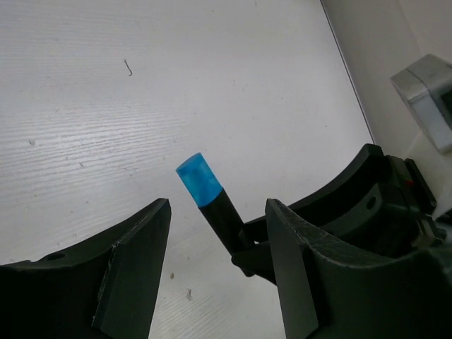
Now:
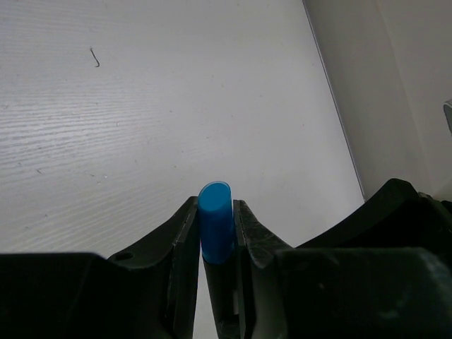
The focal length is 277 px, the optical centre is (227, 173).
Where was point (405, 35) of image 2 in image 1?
[432, 32]
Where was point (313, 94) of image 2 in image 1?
[336, 96]
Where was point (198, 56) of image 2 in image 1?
[220, 63]
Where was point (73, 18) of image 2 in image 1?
[110, 35]
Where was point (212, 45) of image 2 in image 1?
[233, 53]
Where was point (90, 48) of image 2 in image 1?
[124, 59]
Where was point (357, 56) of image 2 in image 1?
[381, 56]
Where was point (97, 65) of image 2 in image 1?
[130, 74]
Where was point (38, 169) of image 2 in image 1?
[81, 163]
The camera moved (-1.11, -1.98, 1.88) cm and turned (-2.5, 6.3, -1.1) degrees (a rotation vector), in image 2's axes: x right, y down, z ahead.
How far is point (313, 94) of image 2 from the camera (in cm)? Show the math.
Match in image 1: (336, 96)
Lens distortion: small
Without the rotation = (336, 96) rotated by (2.5, -6.3, 1.1) degrees = (305, 88)
Parallax in x = 305 − 313 = -8 px, too small to triangulate
Depth ≈ 57.7 cm
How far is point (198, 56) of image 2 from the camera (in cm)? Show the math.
Match in image 1: (220, 63)
Lens distortion: small
Without the rotation = (220, 63) rotated by (2.5, -6.3, 1.1) degrees = (191, 47)
Parallax in y = 47 − 56 = -9 px, too small to triangulate
Depth ≈ 35.7 cm
